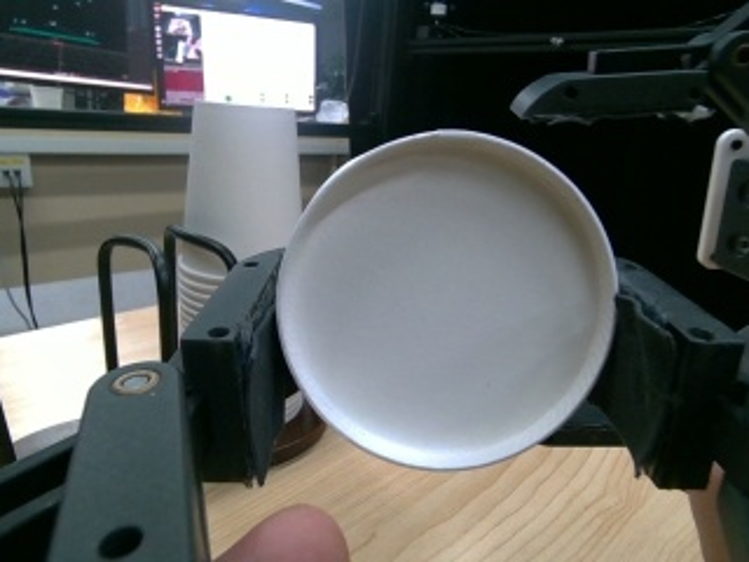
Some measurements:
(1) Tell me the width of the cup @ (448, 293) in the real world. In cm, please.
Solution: 5.8 cm wide.
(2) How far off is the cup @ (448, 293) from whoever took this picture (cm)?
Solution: Its depth is about 9.1 cm.
